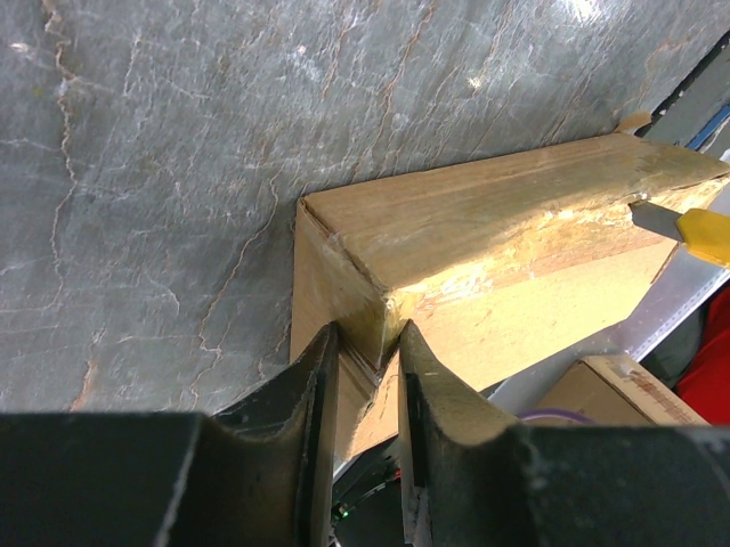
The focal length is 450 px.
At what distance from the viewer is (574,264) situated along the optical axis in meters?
0.175

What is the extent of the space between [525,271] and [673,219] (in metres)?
0.056

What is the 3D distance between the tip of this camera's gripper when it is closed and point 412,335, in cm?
2.6

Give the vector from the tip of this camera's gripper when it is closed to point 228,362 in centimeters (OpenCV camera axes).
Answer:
(-5.4, 1.6, 2.5)

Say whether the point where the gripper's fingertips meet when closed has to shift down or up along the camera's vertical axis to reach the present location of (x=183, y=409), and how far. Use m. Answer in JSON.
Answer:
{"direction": "down", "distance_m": 0.035}

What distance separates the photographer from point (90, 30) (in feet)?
0.286

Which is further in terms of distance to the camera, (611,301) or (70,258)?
(611,301)

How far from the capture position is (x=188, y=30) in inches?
3.78

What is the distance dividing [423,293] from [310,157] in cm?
5.3

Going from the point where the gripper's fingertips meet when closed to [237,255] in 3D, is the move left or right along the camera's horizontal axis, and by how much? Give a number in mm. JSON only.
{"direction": "left", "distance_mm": 41}

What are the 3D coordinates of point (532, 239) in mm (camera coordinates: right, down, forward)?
(52, -11, 144)

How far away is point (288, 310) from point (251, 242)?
0.040 metres

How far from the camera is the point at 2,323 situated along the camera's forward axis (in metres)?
0.115

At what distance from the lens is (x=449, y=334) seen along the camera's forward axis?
0.525 feet

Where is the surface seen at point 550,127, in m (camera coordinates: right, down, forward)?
(0.076, -0.063, 0.189)

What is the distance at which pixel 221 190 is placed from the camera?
125 millimetres

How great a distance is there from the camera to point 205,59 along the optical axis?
4.00 inches

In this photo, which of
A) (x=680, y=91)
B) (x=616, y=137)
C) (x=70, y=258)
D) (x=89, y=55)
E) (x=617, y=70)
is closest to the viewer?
(x=89, y=55)

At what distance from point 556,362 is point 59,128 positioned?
16.59 inches

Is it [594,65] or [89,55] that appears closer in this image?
[89,55]

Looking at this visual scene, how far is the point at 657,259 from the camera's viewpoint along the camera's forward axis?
21.8 centimetres

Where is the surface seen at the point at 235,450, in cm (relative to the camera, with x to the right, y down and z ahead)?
(-1.2, 1.5, 3.8)

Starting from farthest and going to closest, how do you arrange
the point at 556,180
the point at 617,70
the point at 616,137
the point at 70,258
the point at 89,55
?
the point at 616,137, the point at 617,70, the point at 556,180, the point at 70,258, the point at 89,55

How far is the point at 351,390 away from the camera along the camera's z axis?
5.75 inches

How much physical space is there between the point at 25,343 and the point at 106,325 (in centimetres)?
2.0

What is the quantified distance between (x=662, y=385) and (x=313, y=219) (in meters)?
0.541

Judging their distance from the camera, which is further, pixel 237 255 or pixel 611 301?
pixel 611 301
